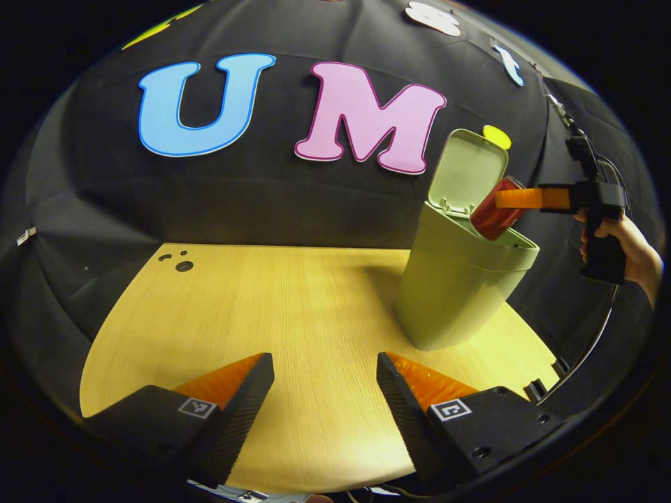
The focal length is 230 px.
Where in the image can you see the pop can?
(494, 214)

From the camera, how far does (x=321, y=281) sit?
56.2 cm

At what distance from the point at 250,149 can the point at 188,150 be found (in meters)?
0.145

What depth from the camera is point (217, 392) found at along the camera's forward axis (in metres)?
0.081

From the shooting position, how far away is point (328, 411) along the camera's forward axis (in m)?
0.258

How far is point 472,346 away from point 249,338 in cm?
49.0

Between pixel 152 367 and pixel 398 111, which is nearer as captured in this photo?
pixel 152 367

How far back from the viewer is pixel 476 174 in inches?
14.81

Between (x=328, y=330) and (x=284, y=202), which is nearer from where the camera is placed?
(x=328, y=330)

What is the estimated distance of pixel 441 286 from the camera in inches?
13.56

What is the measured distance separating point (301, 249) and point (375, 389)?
1.678ft

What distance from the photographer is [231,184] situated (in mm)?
474

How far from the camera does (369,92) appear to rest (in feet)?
1.237

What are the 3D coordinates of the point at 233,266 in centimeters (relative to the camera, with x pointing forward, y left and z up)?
(55.8, 27.4, -4.5)

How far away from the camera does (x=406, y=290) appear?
0.466 m

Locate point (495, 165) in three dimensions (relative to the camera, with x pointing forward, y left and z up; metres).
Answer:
(0.363, -0.353, 0.217)

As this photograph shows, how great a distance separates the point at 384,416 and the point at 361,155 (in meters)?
0.599

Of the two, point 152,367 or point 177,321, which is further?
point 177,321

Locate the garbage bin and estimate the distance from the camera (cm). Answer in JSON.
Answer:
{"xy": [456, 286], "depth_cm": 31.2}
